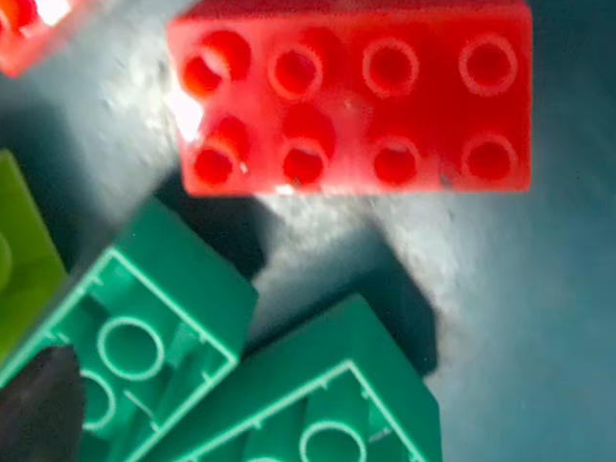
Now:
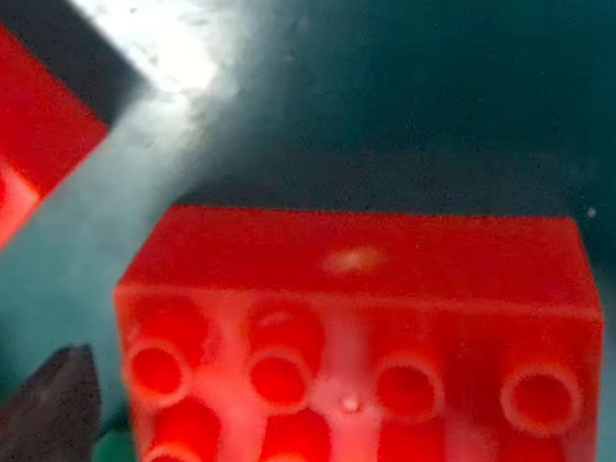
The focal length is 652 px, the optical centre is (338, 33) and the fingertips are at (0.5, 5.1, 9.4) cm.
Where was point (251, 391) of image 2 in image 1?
[275, 87]
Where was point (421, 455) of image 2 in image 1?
[402, 127]
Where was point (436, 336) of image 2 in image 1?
[410, 31]
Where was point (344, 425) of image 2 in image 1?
[344, 121]
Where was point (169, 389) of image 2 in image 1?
[213, 91]
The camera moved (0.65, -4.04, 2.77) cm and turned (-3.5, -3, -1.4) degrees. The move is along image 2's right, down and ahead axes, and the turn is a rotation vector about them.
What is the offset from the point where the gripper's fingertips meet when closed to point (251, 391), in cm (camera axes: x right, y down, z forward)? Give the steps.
Match in image 1: (275, 87)
Lens distortion: small
With the camera's turn undone = (275, 87) rotated by (3.5, 3, 1.4) degrees = (309, 46)
Shift in y = 46 − 391 = -345 px
Pixels from centre = 46 − 33 = 13 px
Depth = (focal length × move down − pixels from centre × move ahead) / shift = (652 × (-4.04) − 13 × 2.77) / (-345) = (-2634.08 − 36.01) / (-345) = -2670.09 / (-345) = 7.7 cm
Right of the camera ≈ -1.0 cm
Down from the camera ≈ 4.0 cm
Offset = (right, down, depth) − fingertips = (-1.0, 4.0, 7.7) − (0.5, 5.1, 9.4) = (-1.5, -1.1, -1.7) cm
Is that point where the fingertips would close? maybe
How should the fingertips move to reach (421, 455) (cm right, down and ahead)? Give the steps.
Match in image 1: (402, 127)
Lens distortion: small
With the camera's turn undone = (402, 127) rotated by (3.5, 3, 1.4) degrees = (434, 89)
Shift in y = 89 − 455 = -366 px
Pixels from centre = 89 − 33 = 56 px
Depth = (focal length × move down − pixels from centre × move ahead) / shift = (652 × (-4.04) − 56 × 2.77) / (-366) = (-2634.08 − 155.12) / (-366) = -2789.2 / (-366) = 7.6 cm
Right of the camera ≈ 1.0 cm
Down from the camera ≈ 4.6 cm
Offset = (right, down, depth) − fingertips = (1.0, 4.6, 7.6) − (0.5, 5.1, 9.4) = (0.5, -0.5, -1.8) cm
Is that point where the fingertips would close? maybe
